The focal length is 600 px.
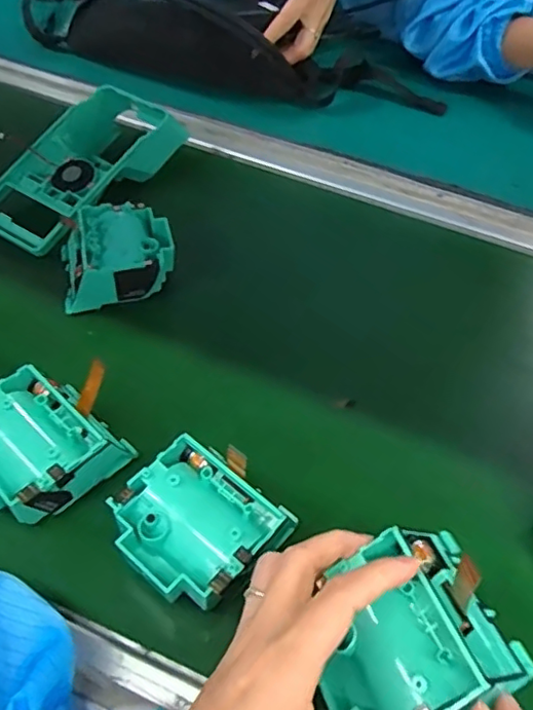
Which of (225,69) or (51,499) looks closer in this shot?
(51,499)

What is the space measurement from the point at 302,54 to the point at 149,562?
530 mm

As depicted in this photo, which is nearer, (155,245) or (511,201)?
(155,245)

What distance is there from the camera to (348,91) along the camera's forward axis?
629 mm

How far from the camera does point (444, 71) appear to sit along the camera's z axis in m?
0.66

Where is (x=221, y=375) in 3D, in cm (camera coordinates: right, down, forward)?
(-3.1, 1.4, 42.0)

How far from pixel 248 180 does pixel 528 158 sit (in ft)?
0.99

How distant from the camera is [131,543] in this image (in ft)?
1.04

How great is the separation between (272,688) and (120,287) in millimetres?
286

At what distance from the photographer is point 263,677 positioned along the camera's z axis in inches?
9.15

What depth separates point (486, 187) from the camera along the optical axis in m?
0.58

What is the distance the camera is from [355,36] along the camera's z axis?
2.346ft

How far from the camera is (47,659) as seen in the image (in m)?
0.26

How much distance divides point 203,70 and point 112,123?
15.0 centimetres

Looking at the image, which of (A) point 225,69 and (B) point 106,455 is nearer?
(B) point 106,455

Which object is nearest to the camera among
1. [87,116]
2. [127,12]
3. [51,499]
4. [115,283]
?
[51,499]

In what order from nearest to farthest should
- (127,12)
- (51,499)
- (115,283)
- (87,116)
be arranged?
(51,499), (115,283), (87,116), (127,12)

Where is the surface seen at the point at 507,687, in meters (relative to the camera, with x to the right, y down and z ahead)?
(0.102, 0.140, 0.255)

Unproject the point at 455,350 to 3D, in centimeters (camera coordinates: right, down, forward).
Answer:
(21.5, -0.5, 66.5)

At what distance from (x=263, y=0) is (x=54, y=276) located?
14.43 inches

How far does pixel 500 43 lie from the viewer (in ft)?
2.05

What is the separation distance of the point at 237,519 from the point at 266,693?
3.70 inches

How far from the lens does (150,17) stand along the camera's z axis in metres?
0.62
